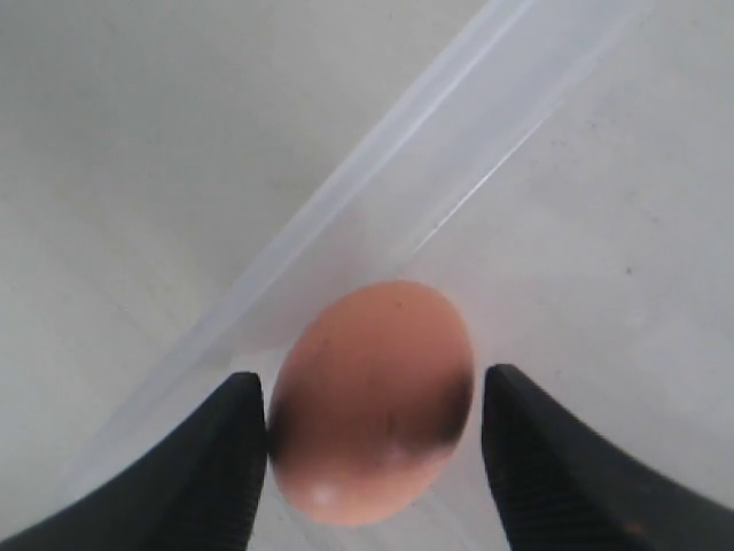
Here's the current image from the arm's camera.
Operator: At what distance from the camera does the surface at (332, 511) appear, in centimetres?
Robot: 11.7 centimetres
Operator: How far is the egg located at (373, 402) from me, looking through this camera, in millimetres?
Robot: 113 millimetres
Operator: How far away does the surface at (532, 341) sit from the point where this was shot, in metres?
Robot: 0.150 metres
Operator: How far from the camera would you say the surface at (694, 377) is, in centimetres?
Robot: 13.7 centimetres
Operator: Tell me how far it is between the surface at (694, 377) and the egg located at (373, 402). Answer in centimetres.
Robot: 8.1 centimetres
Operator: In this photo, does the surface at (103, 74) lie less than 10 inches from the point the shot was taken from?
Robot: Yep
